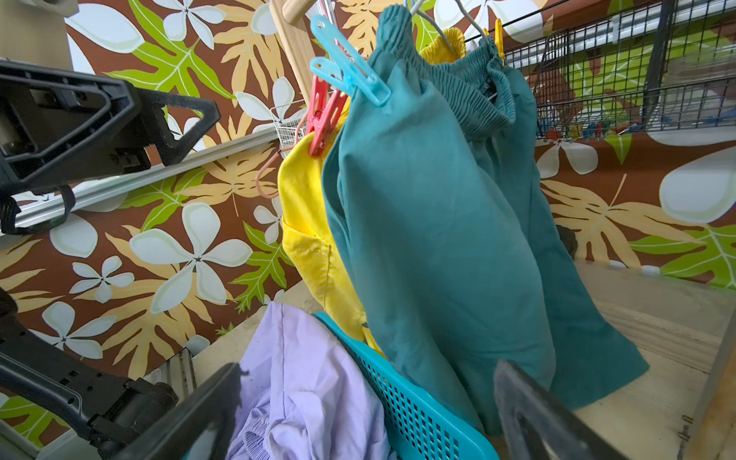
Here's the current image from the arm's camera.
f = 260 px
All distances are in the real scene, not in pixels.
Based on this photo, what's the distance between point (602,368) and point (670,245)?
283 mm

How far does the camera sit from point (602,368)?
342 mm

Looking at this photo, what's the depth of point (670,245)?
450 mm

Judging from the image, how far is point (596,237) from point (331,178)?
610 mm

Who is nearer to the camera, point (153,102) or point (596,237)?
point (153,102)

